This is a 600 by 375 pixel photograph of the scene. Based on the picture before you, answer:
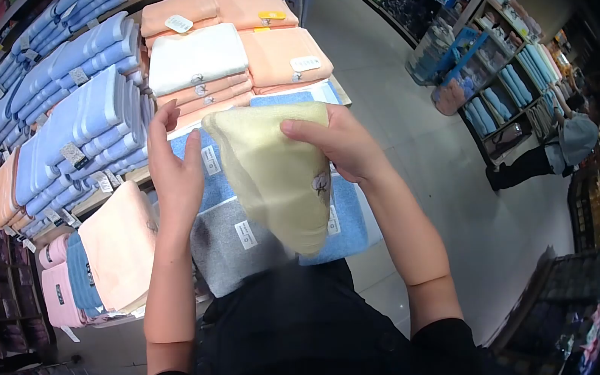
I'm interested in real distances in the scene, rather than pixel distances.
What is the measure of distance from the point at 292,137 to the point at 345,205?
0.246 m

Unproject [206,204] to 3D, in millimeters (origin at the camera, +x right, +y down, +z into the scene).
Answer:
(-177, 31, 415)

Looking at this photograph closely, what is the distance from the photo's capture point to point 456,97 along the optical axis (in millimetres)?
1823

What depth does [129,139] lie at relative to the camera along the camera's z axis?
12.61 inches

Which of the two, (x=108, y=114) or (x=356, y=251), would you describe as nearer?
(x=108, y=114)

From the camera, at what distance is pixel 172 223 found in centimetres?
21.2

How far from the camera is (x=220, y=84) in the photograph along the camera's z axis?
39.8 cm

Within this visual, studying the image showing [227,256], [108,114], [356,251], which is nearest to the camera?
[108,114]

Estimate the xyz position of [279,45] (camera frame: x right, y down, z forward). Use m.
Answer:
(-0.041, -0.321, 0.453)

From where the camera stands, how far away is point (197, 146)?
0.781 ft

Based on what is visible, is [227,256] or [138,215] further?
[227,256]

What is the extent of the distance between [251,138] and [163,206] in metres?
0.119

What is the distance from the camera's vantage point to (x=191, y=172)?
0.712 feet

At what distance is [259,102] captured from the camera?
0.450m

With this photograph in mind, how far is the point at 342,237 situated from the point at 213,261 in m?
0.243

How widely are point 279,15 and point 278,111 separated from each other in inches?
17.35

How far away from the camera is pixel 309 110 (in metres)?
0.219

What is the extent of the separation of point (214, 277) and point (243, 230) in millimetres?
104

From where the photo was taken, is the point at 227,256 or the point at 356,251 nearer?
the point at 227,256

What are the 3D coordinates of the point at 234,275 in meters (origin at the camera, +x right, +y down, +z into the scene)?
(-0.116, 0.157, 0.384)

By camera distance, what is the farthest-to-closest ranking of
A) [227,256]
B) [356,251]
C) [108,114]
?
[356,251] → [227,256] → [108,114]

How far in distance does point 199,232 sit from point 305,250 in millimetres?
230

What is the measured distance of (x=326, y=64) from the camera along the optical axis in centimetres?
47.4
